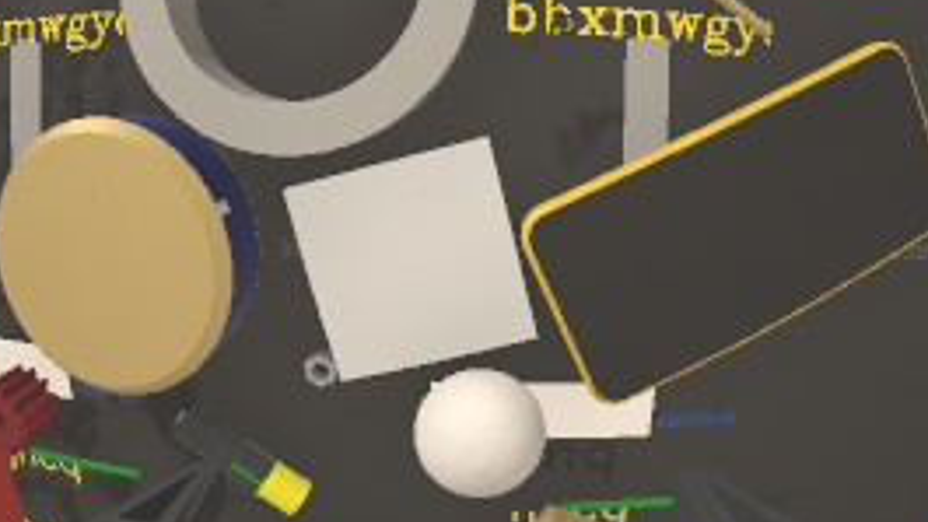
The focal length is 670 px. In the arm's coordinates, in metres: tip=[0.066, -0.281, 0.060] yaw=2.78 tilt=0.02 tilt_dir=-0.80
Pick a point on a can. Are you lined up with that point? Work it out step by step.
Can: pixel (127, 250)
Going straight down, the gripper lands at: (459, 296)
Gap right in the picture: about -0.093 m
Gap up in the picture: about 0.018 m
Picture right, in the arm's axes = (cos(yaw), sin(yaw)) = (cos(2.78), sin(2.78)) = (-0.935, 0.354)
Picture up, in the arm's axes = (-sin(yaw), cos(yaw)) = (-0.354, -0.935)
Move = gap right * picture right + gap up * picture up = -0.093 * (-0.935, 0.354) + 0.018 * (-0.354, -0.935) = (0.081, -0.050) m
New position = tip + move = (0.066, -0.281) + (0.081, -0.050) = (0.147, -0.331) m
Distance to move = sqrt(0.081^2 + (-0.050)^2) = 0.095 m
Lined up (within 0.02 m)? 0.095 >= 0.02, so no
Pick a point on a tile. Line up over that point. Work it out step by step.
Tile: pixel (411, 261)
Going straight down, the gripper lands at: (459, 296)
Gap right in the picture: about -0.014 m
Gap up in the picture: about 0.011 m
Picture right, in the arm's axes = (cos(yaw), sin(yaw)) = (cos(2.78), sin(2.78)) = (-0.935, 0.354)
Picture up, in the arm's axes = (-sin(yaw), cos(yaw)) = (-0.354, -0.935)
Move = gap right * picture right + gap up * picture up = -0.014 * (-0.935, 0.354) + 0.011 * (-0.354, -0.935) = (0.009, -0.015) m
New position = tip + move = (0.066, -0.281) + (0.009, -0.015) = (0.075, -0.296) m
Distance to move = sqrt(0.009^2 + (-0.015)^2) = 0.017 m
Lined up before moving (within 0.02 m)? 0.017 < 0.02, so yes
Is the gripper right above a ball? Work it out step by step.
Ball: pixel (481, 432)
Going straight down, the gripper lands at: (459, 296)
Gap right in the picture: about 0.008 m
Gap up in the picture: about -0.029 m
Picture right, in the arm's axes = (cos(yaw), sin(yaw)) = (cos(2.78), sin(2.78)) = (-0.935, 0.354)
Picture up, in the arm's axes = (-sin(yaw), cos(yaw)) = (-0.354, -0.935)
Move = gap right * picture right + gap up * picture up = 0.008 * (-0.935, 0.354) + (-0.029) * (-0.354, -0.935) = (0.003, 0.030) m
New position = tip + move = (0.066, -0.281) + (0.003, 0.030) = (0.069, -0.251) m
Distance to move = sqrt(0.003^2 + 0.030^2) = 0.030 m
Lined up (within 0.02 m)? 0.030 >= 0.02, so no
